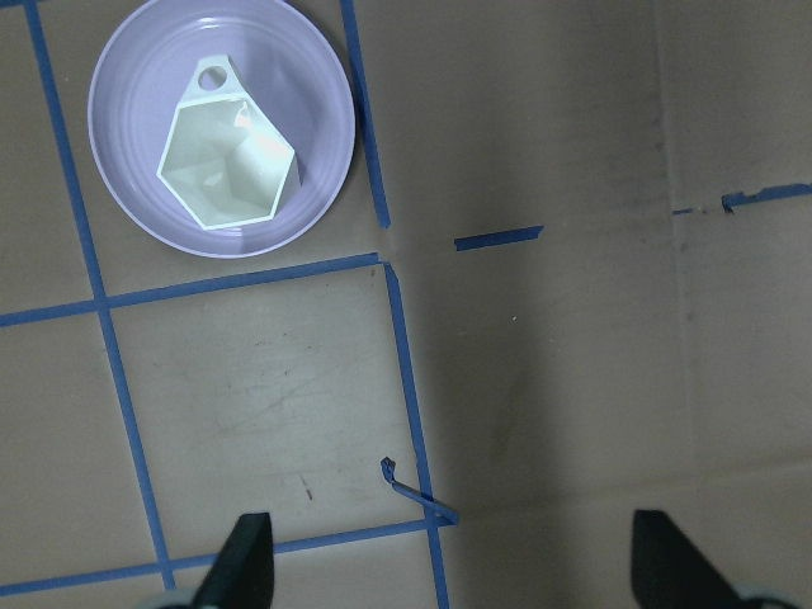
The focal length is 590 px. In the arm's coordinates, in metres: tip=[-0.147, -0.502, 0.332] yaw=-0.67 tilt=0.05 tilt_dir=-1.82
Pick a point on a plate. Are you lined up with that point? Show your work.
Plate: at (317, 88)
Going straight down, the gripper lands at: (415, 313)
Error right in the picture ≈ -0.075 m
Error up in the picture ≈ 0.180 m
Picture right, in the arm's axes = (cos(yaw), sin(yaw)) = (cos(-0.67), sin(-0.67)) = (0.784, -0.621)
Picture up, in the arm's axes = (-sin(yaw), cos(yaw)) = (0.621, 0.784)
Move = error right * picture right + error up * picture up = -0.075 * (0.784, -0.621) + 0.180 * (0.621, 0.784) = (0.053, 0.188) m
Goal = tip + move = (-0.147, -0.502) + (0.053, 0.188) = (-0.094, -0.314) m
Distance to move = sqrt(0.053^2 + 0.188^2) = 0.195 m
Lined up (within 0.02 m)? 0.195 >= 0.02, so no
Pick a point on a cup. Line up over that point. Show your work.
Cup: at (230, 157)
Going straight down, the gripper lands at: (415, 313)
Error right in the picture ≈ -0.137 m
Error up in the picture ≈ 0.125 m
Picture right, in the arm's axes = (cos(yaw), sin(yaw)) = (cos(-0.67), sin(-0.67)) = (0.784, -0.621)
Picture up, in the arm's axes = (-sin(yaw), cos(yaw)) = (0.621, 0.784)
Move = error right * picture right + error up * picture up = -0.137 * (0.784, -0.621) + 0.125 * (0.621, 0.784) = (-0.030, 0.183) m
Goal = tip + move = (-0.147, -0.502) + (-0.030, 0.183) = (-0.177, -0.319) m
Distance to move = sqrt((-0.030)^2 + 0.183^2) = 0.185 m
Lined up before the move (within 0.02 m)? 0.185 >= 0.02, so no
